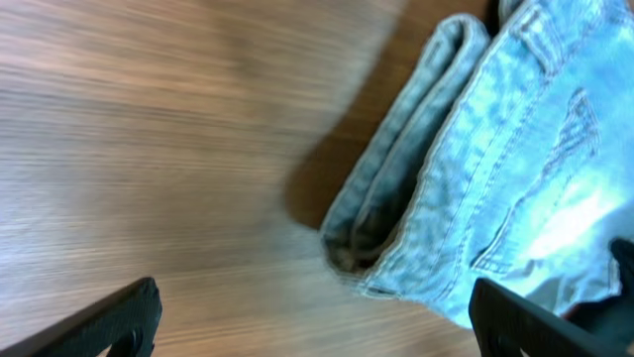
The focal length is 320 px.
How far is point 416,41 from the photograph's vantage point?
160mm

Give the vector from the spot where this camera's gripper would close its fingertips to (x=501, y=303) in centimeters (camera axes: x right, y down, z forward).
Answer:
(4.7, -0.3, -1.5)

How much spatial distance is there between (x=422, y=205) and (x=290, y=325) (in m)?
0.12

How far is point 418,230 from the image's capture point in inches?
6.54

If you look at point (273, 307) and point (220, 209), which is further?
point (273, 307)

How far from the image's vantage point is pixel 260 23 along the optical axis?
124mm

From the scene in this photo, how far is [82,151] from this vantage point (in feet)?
0.38

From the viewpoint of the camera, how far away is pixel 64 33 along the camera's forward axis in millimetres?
100

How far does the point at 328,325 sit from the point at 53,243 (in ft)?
0.58

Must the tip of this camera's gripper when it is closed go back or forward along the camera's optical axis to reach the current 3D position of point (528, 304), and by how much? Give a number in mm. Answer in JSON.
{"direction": "back", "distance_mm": 22}

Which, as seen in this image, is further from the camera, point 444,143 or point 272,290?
point 272,290

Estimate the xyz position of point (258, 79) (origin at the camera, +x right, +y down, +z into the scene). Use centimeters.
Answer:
(-2.5, -4.1, 13.3)

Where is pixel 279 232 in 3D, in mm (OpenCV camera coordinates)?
(-21, 29, 175)

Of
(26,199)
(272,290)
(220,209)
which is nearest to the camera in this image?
(26,199)

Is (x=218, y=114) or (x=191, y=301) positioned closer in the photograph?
(x=218, y=114)

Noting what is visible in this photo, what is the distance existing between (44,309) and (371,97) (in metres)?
0.18

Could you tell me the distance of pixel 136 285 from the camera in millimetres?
85

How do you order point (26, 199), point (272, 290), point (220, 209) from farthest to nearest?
1. point (272, 290)
2. point (220, 209)
3. point (26, 199)

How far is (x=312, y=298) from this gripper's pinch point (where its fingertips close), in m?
0.13

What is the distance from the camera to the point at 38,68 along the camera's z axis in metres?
0.10

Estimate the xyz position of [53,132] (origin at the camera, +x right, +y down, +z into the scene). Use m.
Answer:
(-0.091, -0.016, 0.110)

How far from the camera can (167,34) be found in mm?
112

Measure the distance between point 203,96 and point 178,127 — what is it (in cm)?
1.6

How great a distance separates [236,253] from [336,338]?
0.426 ft

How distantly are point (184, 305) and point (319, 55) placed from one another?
5.63 inches

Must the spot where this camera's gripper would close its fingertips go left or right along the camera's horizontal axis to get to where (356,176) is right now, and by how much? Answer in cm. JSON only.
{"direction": "right", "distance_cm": 2.2}

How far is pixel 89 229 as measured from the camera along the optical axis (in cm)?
13.0
